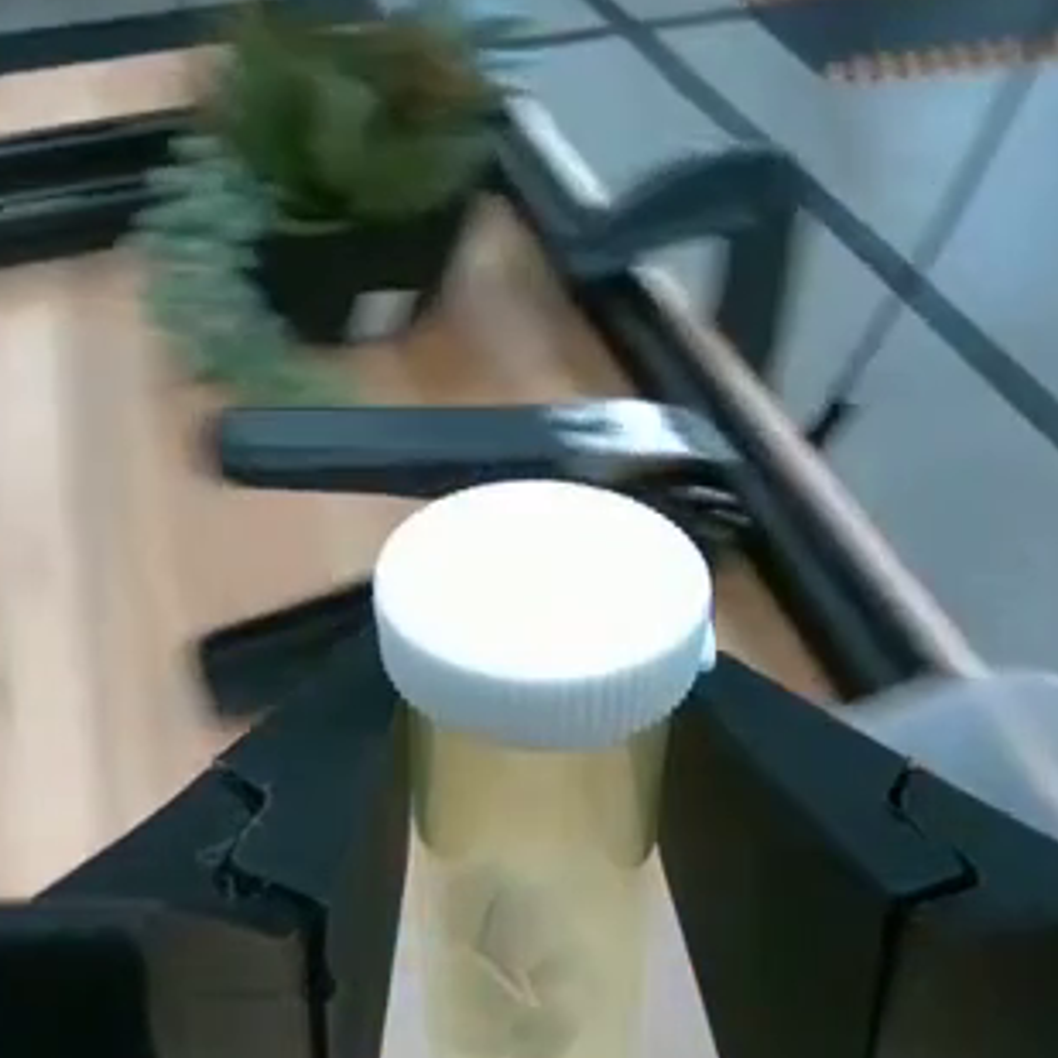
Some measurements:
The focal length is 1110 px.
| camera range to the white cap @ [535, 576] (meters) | 0.08 |
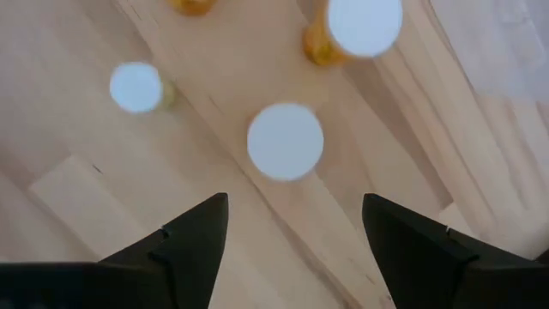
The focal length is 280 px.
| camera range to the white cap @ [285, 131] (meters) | 0.16 |
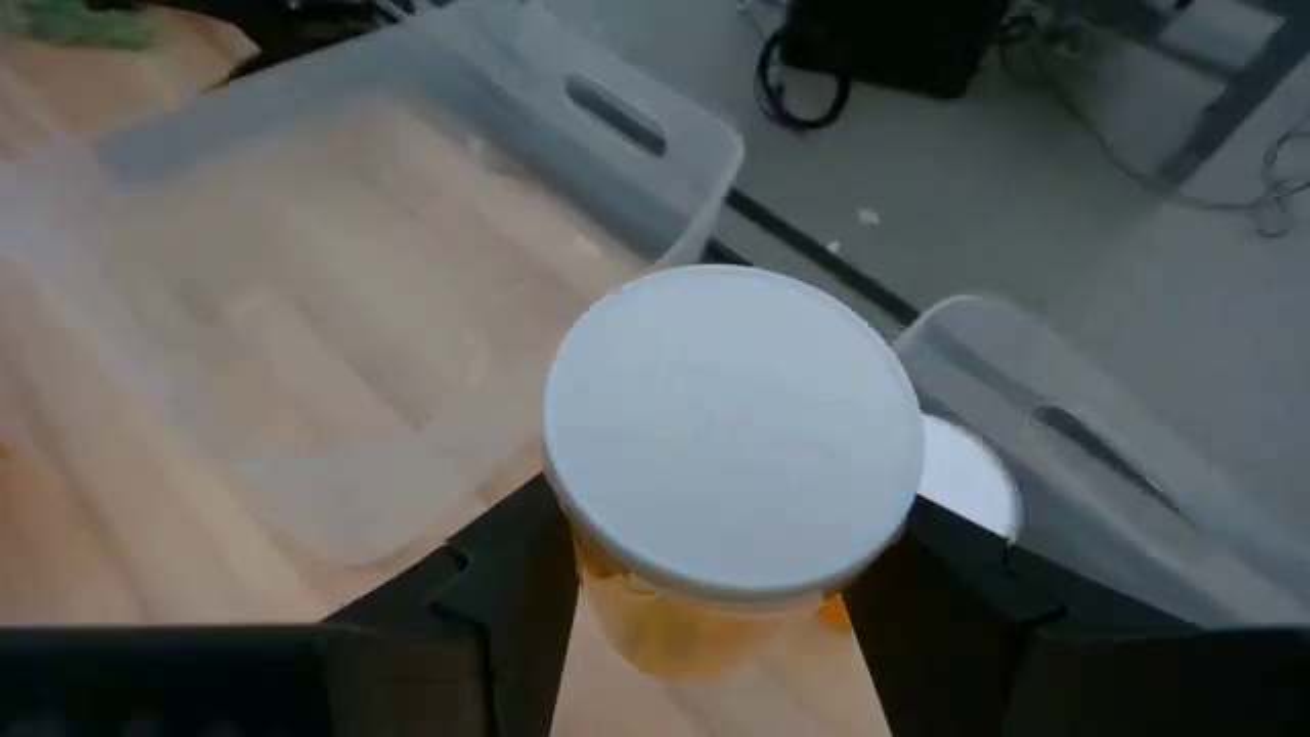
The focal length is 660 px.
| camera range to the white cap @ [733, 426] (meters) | 0.08 |
